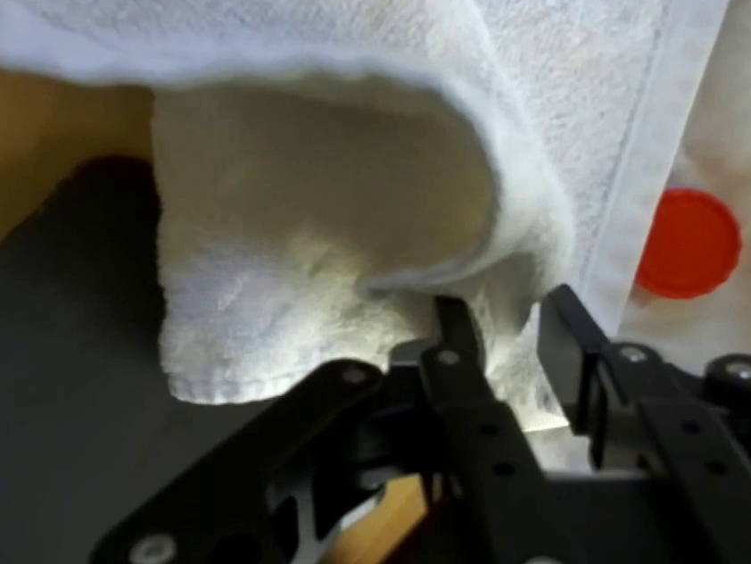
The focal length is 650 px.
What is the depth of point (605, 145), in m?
0.175
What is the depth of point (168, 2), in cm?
13.0
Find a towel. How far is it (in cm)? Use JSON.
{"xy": [350, 11], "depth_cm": 13.5}
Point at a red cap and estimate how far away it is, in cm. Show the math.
Pixel: (688, 244)
Edges: (677, 299), (710, 194)
Size in pixels = √((710 − 677)² + (299 − 194)²) = 110 px
Actual size ≈ 3.1 cm
Depth = focal length × actual size ÷ size in pixels = 650 × 3.1 ÷ 110 = 18.3 cm
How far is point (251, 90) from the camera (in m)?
0.149
